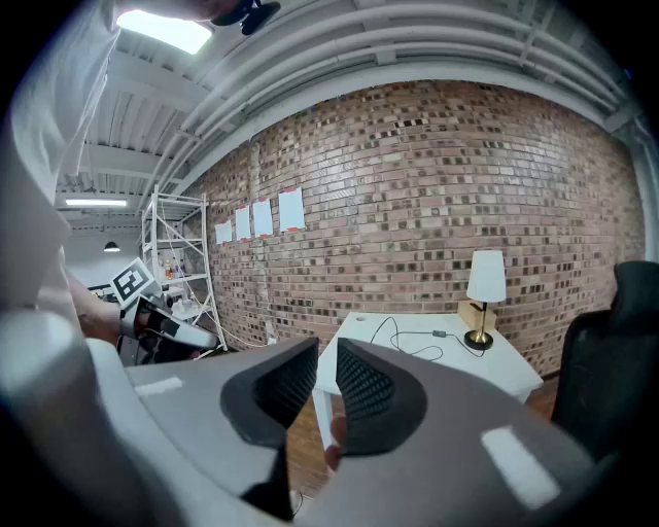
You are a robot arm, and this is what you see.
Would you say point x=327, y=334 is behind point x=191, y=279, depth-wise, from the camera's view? Nope
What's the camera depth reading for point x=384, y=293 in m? 0.90 m
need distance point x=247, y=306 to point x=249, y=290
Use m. 0.17 m
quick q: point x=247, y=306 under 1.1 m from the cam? Nope
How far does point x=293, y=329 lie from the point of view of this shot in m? 1.19 m
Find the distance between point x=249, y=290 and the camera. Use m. 1.35 m
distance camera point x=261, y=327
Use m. 1.35 m
